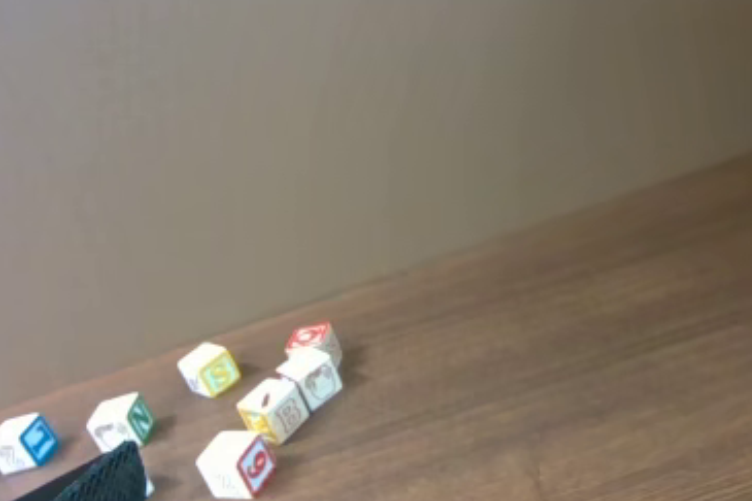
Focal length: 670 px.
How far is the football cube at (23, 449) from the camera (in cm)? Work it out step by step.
True span ~ 4.2 cm
Opposite edges: (6, 420), (34, 466)
Apparent span = sqrt((34 - 6)**2 + (466 - 420)**2) = 54 px
Distance from the camera = focal length * true span / apparent span = 670 * 4.2 / 54 = 52.1 cm
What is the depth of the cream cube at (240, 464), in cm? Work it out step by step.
True span ~ 4.6 cm
Opposite edges: (196, 464), (275, 464)
Apparent span = 275 - 196 = 79 px
Distance from the camera = focal length * true span / apparent span = 670 * 4.6 / 79 = 39.0 cm
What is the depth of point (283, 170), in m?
0.594
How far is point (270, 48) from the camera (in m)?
0.554
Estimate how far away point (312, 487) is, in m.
0.398
